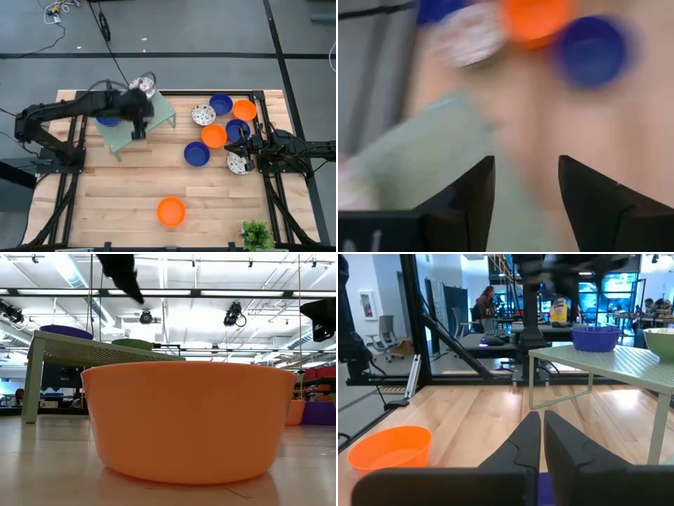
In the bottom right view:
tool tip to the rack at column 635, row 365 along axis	278 mm
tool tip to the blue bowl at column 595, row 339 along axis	415 mm
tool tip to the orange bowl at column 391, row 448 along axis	237 mm
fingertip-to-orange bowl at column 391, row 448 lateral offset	left 242 mm
